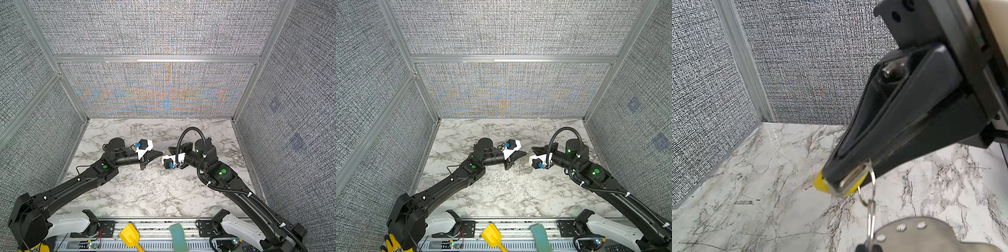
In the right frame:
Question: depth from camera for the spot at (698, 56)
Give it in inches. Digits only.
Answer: 26.1

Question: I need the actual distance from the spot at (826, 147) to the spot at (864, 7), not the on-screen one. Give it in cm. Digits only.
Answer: 35.2

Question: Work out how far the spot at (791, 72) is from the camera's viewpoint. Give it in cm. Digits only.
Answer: 76.9

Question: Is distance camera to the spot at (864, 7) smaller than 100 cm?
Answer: Yes

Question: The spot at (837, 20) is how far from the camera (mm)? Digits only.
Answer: 634

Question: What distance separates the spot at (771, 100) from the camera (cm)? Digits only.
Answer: 85.7

